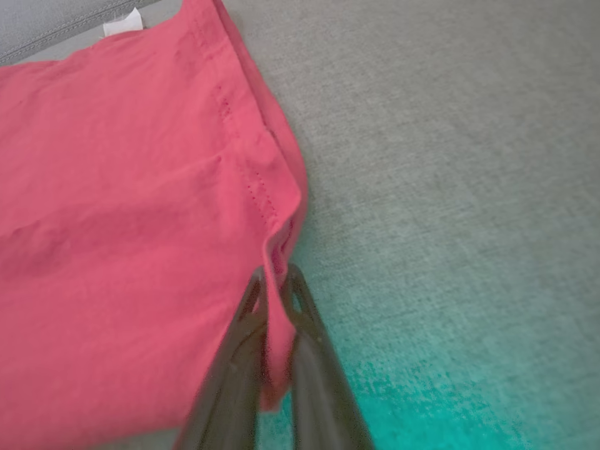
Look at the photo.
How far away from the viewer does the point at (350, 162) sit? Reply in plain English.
12.4 cm from the camera.
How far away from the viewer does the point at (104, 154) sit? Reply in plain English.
13.7 cm from the camera.
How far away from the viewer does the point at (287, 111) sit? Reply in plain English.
14.3 cm from the camera.
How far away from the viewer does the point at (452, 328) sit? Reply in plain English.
9.2 cm from the camera.
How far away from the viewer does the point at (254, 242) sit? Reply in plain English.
10.3 cm from the camera.
